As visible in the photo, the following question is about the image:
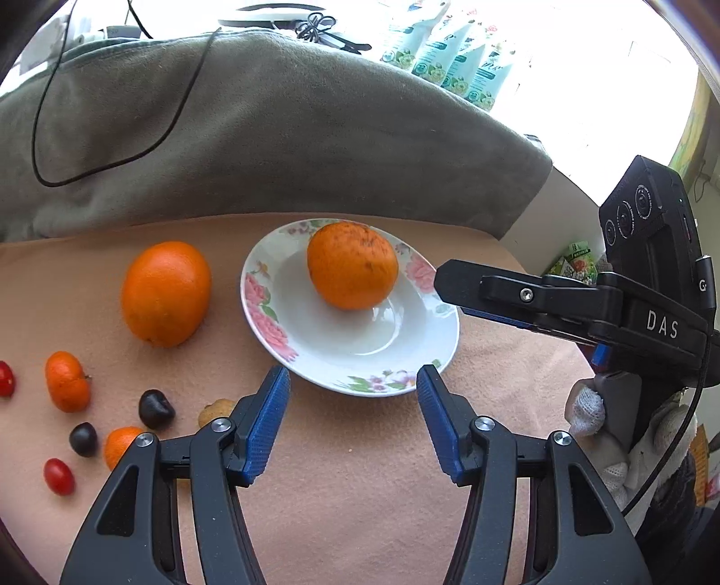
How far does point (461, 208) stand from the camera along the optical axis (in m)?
0.365

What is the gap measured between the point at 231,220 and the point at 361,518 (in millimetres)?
273

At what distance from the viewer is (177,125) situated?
0.158m

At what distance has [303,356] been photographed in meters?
0.170

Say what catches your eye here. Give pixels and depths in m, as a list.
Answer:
- flowered bowl (288, 356): 0.160 m
- speckled orange (352, 264): 0.200 m
- peach-coloured blanket (360, 473): 0.149 m

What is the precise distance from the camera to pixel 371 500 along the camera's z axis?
5.40 inches

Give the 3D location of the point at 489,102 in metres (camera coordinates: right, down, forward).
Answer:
(0.260, -0.379, 0.386)

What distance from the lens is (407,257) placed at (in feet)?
0.889

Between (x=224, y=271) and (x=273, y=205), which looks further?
(x=273, y=205)

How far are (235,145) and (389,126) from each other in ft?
0.478

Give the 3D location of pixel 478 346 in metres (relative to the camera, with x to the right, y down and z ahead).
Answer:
(0.122, 0.047, 0.252)

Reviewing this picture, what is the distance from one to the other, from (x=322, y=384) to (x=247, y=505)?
88 mm

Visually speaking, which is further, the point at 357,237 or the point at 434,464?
the point at 357,237

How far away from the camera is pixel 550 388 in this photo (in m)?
0.241

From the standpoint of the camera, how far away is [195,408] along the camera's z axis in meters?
0.145

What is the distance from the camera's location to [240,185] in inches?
8.72

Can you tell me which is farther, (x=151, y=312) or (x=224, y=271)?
(x=224, y=271)

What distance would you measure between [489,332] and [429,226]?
0.172 meters
